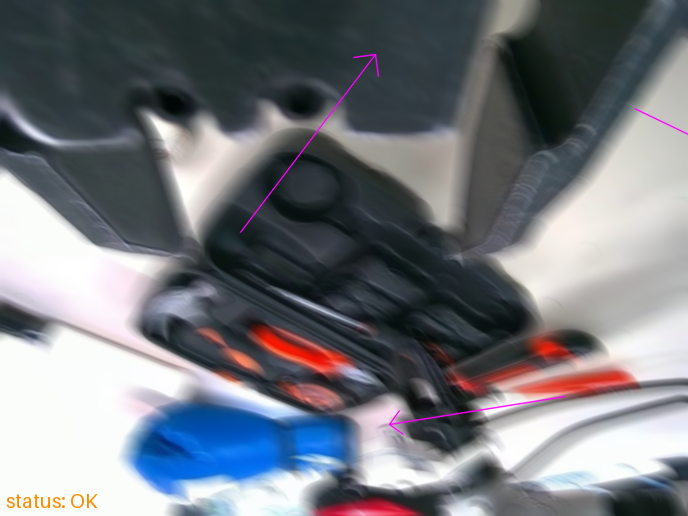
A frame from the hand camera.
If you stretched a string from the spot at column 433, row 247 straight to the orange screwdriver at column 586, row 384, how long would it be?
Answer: 236mm.
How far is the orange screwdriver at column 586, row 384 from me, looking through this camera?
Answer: 380mm.
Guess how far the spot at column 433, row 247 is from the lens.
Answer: 260mm.
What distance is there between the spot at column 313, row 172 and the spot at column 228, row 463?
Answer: 362mm.
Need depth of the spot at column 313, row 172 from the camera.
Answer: 230mm.
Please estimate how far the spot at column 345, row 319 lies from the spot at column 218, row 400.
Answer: 279mm.
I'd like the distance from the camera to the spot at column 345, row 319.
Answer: 315mm.
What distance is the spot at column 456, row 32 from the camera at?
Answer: 43mm.
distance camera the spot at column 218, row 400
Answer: 509mm.
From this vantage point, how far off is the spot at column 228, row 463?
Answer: 450mm.
